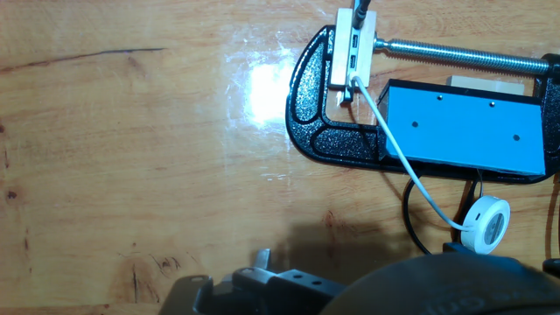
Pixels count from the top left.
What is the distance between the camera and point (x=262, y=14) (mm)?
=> I'd say 421 mm.
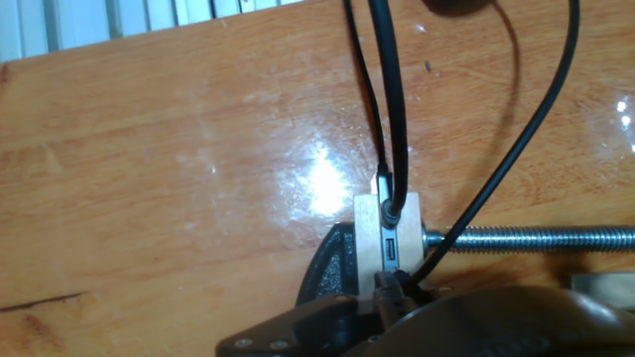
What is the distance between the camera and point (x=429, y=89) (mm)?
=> I'd say 295 mm.
